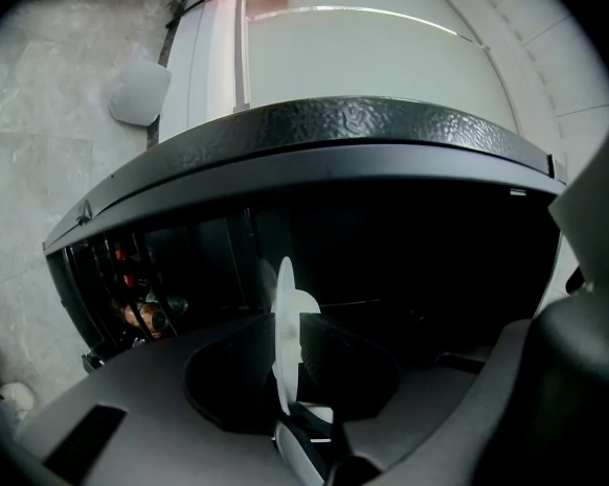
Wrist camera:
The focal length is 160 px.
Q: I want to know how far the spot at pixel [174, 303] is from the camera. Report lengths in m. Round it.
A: 0.28
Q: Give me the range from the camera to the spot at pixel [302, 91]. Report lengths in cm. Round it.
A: 57
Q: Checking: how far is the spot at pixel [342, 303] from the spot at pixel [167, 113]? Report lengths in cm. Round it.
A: 96
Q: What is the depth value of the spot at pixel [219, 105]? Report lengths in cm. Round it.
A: 48
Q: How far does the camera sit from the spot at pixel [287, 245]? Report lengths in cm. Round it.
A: 32
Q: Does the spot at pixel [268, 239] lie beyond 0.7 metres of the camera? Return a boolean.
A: False
